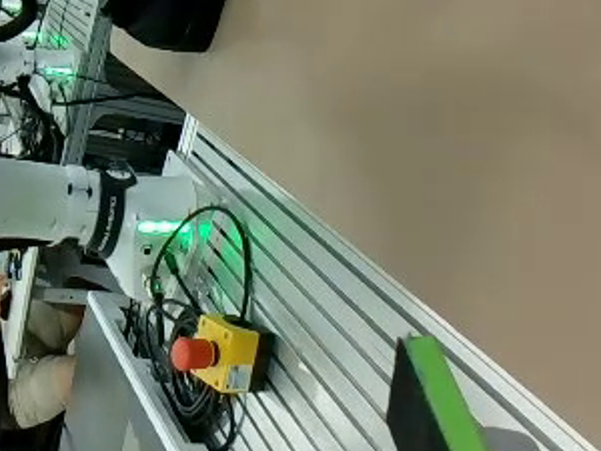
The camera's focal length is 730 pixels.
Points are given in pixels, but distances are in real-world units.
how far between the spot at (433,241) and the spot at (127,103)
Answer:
Looks like 1.761 m.
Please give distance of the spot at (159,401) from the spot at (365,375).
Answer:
It's about 0.414 m.
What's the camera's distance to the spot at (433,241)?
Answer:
0.405 m, roughly.
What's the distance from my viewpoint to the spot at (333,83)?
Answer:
That's 0.517 m.
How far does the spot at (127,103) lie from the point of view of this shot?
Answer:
2.030 m from the camera.
